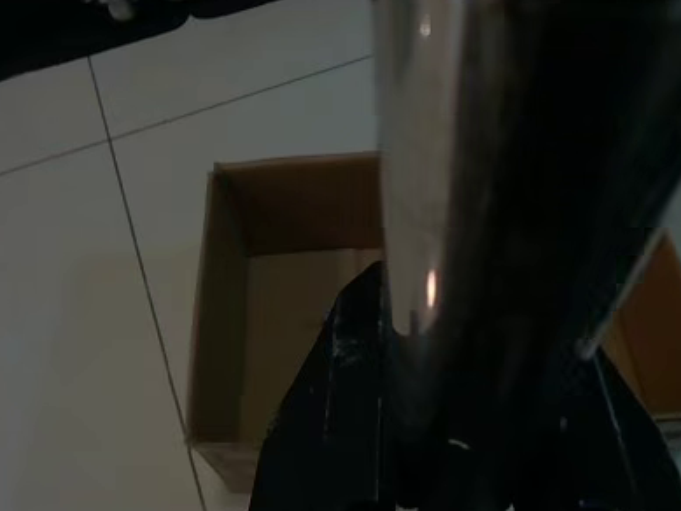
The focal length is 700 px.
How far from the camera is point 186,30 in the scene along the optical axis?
99.9 centimetres

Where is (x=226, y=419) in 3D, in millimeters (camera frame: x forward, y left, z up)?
(641, 100, -145)

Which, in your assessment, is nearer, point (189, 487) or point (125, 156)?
point (189, 487)

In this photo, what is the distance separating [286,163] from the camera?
640mm

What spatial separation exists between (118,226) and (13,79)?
12.52 inches

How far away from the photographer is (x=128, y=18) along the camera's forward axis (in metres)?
1.001

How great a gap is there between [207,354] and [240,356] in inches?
4.56

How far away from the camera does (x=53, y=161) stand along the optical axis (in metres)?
0.890

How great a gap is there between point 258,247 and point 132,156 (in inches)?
9.59

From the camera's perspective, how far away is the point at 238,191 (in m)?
0.676

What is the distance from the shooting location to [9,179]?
34.77 inches

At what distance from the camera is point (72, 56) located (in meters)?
0.988

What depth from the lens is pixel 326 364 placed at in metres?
0.075

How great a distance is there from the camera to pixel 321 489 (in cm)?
6.4

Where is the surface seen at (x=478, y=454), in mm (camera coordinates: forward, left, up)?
(67, -13, -19)

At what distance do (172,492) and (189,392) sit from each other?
0.179 metres

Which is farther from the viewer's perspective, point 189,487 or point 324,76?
point 324,76

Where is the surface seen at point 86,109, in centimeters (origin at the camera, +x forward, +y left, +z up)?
(93.2, 33.6, 19.5)

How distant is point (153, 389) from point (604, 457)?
70.2 centimetres
